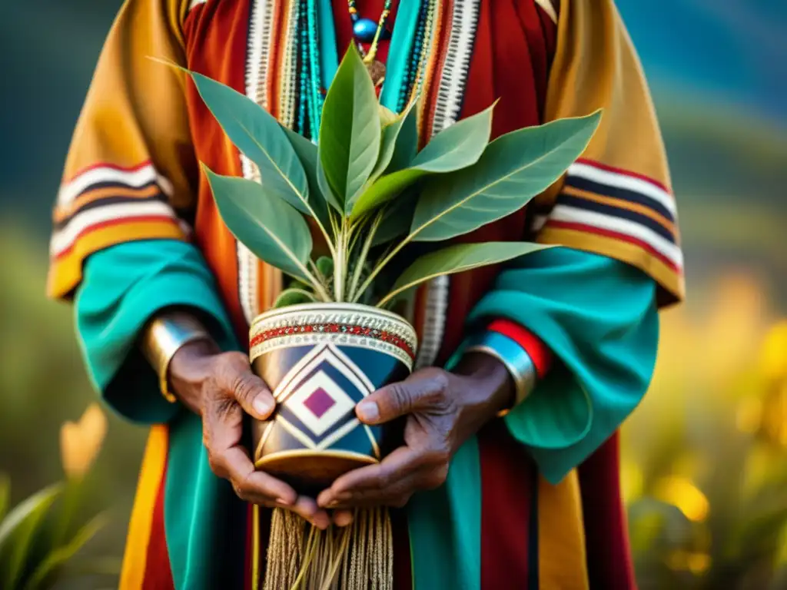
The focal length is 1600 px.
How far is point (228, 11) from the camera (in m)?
1.482
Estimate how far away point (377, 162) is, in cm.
128.8
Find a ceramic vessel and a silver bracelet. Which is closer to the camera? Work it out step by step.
Ceramic vessel: pixel (325, 386), depth ~ 120.7 cm
Silver bracelet: pixel (169, 343), depth ~ 135.9 cm
Compare the depths: 120.7 < 135.9
Closer: ceramic vessel
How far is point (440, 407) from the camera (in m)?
1.267
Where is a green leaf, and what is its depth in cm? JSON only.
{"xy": [499, 178], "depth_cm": 129.7}
